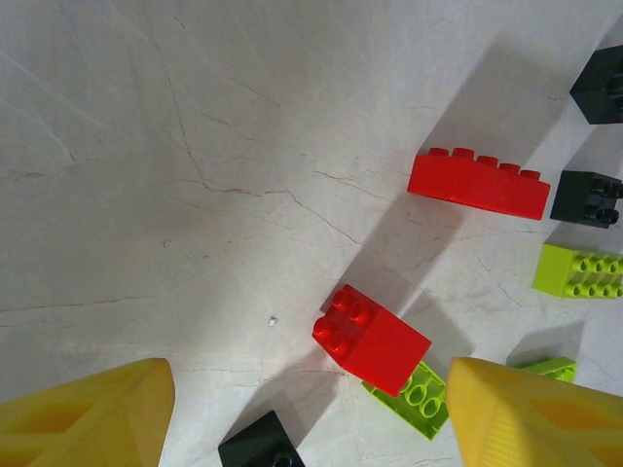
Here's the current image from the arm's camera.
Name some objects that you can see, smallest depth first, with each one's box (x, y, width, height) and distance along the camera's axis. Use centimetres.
- red toy brick: [312, 285, 119, 112], 16.5 cm
- red toy brick: [408, 148, 142, 72], 17.1 cm
- black toy brick: [218, 411, 87, 56], 17.3 cm
- black toy brick: [570, 46, 53, 79], 21.4 cm
- lime green toy brick: [362, 362, 87, 78], 21.7 cm
- black toy brick: [550, 170, 73, 59], 22.6 cm
- lime green toy brick: [533, 244, 90, 55], 23.5 cm

